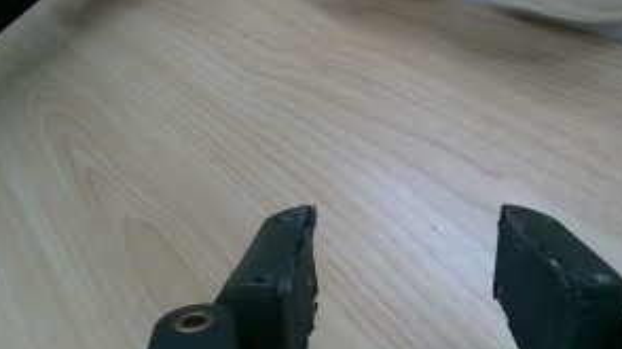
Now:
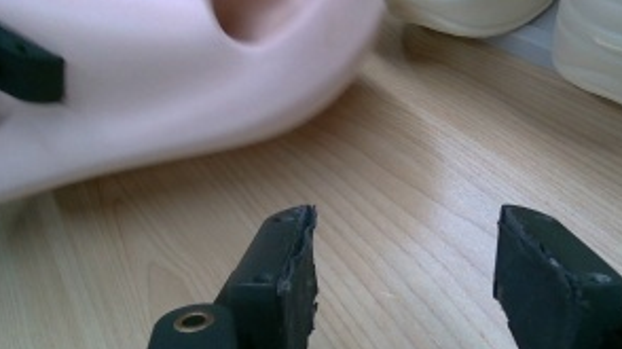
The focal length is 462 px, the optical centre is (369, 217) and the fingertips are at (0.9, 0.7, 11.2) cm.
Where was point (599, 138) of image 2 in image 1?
[526, 54]
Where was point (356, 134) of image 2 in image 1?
[310, 80]
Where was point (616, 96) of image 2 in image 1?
[533, 4]
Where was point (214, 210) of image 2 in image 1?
[184, 164]
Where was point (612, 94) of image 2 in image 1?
[529, 3]
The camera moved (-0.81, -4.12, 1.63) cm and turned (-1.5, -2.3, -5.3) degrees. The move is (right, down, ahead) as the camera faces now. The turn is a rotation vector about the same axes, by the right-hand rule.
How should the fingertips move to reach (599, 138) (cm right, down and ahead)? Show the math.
Match in image 1: (526, 54)
Lens distortion: small
Without the rotation = (526, 54) rotated by (1.5, 2.3, 5.3) degrees = (564, 54)
Disparity in y = 54 - 138 = -84 px
Pixels from centre = 54 - 217 = -163 px
Depth = (focal length * move down - pixels from centre * move ahead) / disparity = (462 * (-4.12) - (-163) * 1.63) / (-84) = (-1903.44 - (-265.69)) / (-84) = -1637.75 / (-84) = 19.5 cm
Right of the camera = (x - centre x) * depth / focal length = (599 - 369) * 19.5 / 462 = 9.7 cm
Down from the camera = (y - centre y) * depth / focal length = (138 - 217) * 19.5 / 462 = -3.3 cm
Offset = (right, down, depth) - fingertips = (9.7, -3.3, 19.5) - (0.9, 0.7, 11.2) = (8.8, -4.0, 8.3) cm
Is that point where the fingertips would close? no
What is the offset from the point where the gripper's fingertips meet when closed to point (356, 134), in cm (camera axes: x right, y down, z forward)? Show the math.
Match in image 1: (310, 80)
Lens distortion: small
Without the rotation = (310, 80) rotated by (1.5, 2.3, 5.3) degrees = (342, 63)
Disparity in y = 63 - 134 = -71 px
Pixels from centre = 63 - 217 = -154 px
Depth = (focal length * move down - pixels from centre * move ahead) / disparity = (462 * (-4.12) - (-154) * 1.63) / (-71) = (-1903.44 - (-251.02)) / (-71) = -1652.42 / (-71) = 23.3 cm
Right of the camera = (x - centre x) * depth / focal length = (356 - 369) * 23.3 / 462 = -0.7 cm
Down from the camera = (y - centre y) * depth / focal length = (134 - 217) * 23.3 / 462 = -4.2 cm
Offset = (right, down, depth) - fingertips = (-0.7, -4.2, 23.3) - (0.9, 0.7, 11.2) = (-1.6, -4.9, 12.1) cm
Is that point where the fingertips would close? no
